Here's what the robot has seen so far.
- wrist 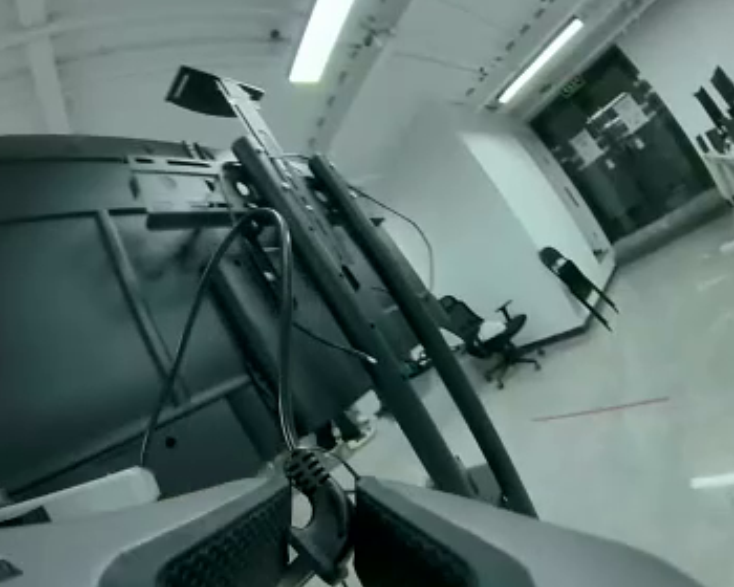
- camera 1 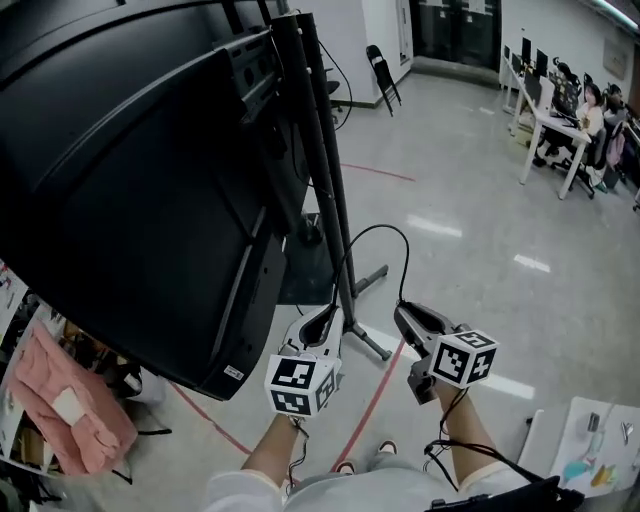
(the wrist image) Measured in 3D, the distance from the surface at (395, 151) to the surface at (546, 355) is 2731 millimeters.
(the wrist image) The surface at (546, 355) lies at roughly 2948 millimeters from the camera.
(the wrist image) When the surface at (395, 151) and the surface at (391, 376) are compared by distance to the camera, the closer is the surface at (391, 376).
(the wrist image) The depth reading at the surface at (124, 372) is 297 millimeters.
